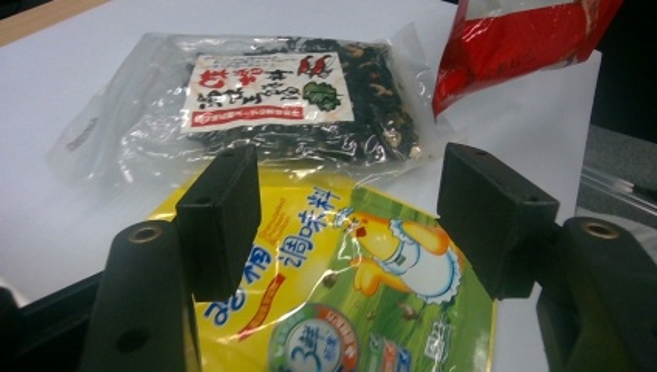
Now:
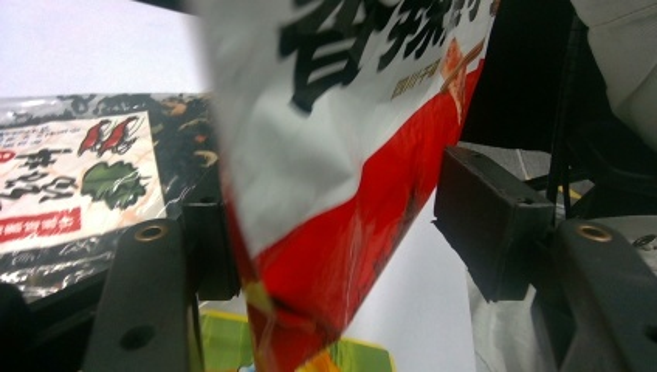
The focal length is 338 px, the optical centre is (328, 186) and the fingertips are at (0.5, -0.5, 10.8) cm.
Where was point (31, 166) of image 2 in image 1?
[273, 79]
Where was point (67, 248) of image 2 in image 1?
[297, 128]
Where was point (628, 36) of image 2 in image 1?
out of view
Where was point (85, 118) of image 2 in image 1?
[296, 53]
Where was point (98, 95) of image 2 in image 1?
[302, 38]
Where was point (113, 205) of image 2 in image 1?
[322, 108]
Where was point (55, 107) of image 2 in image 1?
[277, 44]
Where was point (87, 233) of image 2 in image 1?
[307, 121]
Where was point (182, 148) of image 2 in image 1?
[362, 79]
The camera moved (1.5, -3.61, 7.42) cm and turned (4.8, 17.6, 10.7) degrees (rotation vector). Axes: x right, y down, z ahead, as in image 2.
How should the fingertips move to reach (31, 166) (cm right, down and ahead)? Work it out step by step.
In image 1: (273, 79)
Lens distortion: small
Corrected for the turn = (273, 79) rotated by (-4.8, -17.6, -10.7) degrees = (141, 123)
Shift in x = 141 - 31 = 110 px
Pixels from centre = 141 - 328 = -187 px
Depth = (focal length * move right - pixels from centre * move ahead) / shift = (338 * 1.5 - (-187) * 7.42) / 110 = (507 - (-1387.54)) / 110 = 1894.54 / 110 = 17.2 cm
Right of the camera ≈ -15.3 cm
Down from the camera ≈ -1.0 cm
Offset = (right, down, depth) - fingertips = (-15.3, -1.0, 17.2) - (0.5, -0.5, 10.8) = (-15.8, -0.5, 6.4) cm
If I closed now, would that point be between the fingertips? no
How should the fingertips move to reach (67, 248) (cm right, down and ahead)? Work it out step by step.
In image 1: (297, 128)
Lens distortion: small
Corrected for the turn = (297, 128) rotated by (-4.8, -17.6, -10.7) degrees = (178, 171)
Shift in x = 178 - 67 = 111 px
Pixels from centre = 178 - 328 = -150 px
Depth = (focal length * move right - pixels from centre * move ahead) / shift = (338 * 1.5 - (-150) * 7.42) / 111 = (507 - (-1113)) / 111 = 1620 / 111 = 14.6 cm
Right of the camera = (x - centre x) * depth / focal length = (67 - 328) * 14.6 / 338 = -11.3 cm
Down from the camera = (y - centre y) * depth / focal length = (248 - 186) * 14.6 / 338 = 2.7 cm
Offset = (right, down, depth) - fingertips = (-11.3, 2.7, 14.6) - (0.5, -0.5, 10.8) = (-11.8, 3.2, 3.8) cm
If I closed now, would that point be between the fingertips? no
